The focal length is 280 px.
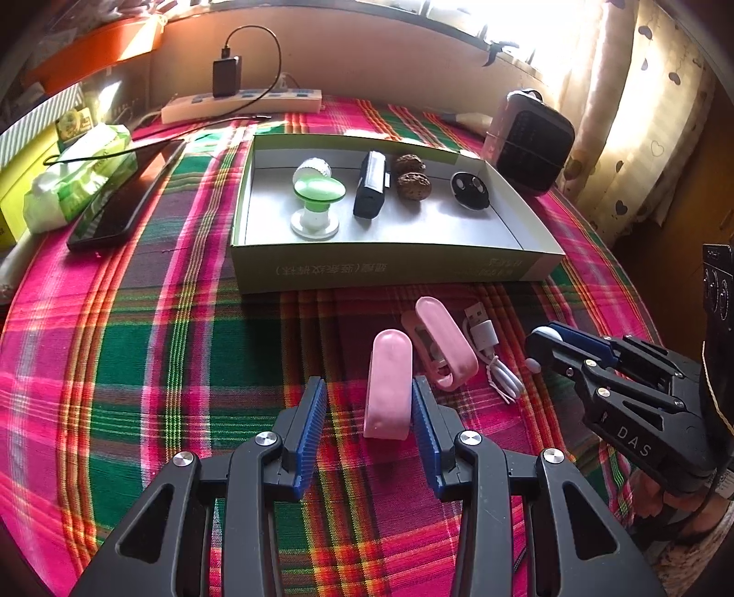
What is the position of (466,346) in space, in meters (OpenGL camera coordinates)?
(0.049, -0.017, -0.133)

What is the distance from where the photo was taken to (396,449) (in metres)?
0.119

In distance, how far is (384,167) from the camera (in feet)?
0.686

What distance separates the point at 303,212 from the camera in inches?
7.03

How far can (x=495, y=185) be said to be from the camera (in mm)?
254

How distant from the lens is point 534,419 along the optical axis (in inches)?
5.53

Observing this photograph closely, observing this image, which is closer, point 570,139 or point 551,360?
point 551,360

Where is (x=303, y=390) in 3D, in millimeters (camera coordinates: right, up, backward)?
(-30, -37, -126)

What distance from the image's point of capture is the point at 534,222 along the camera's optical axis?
0.214m

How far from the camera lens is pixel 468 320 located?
6.36 inches

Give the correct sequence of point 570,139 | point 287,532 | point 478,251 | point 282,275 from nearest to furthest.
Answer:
1. point 287,532
2. point 282,275
3. point 478,251
4. point 570,139

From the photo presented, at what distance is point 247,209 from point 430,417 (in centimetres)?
17.7

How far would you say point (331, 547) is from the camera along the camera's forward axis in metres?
0.088

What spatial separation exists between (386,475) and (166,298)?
151 millimetres

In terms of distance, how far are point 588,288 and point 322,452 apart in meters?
0.303

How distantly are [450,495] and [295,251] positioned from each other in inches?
4.61

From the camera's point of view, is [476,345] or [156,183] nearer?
[476,345]

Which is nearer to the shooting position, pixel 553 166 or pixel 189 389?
pixel 189 389

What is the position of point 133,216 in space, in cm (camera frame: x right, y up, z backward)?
(-17.5, 7.1, -14.9)

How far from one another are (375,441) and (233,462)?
0.232 feet

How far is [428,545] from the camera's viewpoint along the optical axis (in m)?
0.093

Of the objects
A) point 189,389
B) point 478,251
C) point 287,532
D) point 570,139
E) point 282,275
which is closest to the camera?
point 287,532

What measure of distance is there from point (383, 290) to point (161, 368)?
133mm
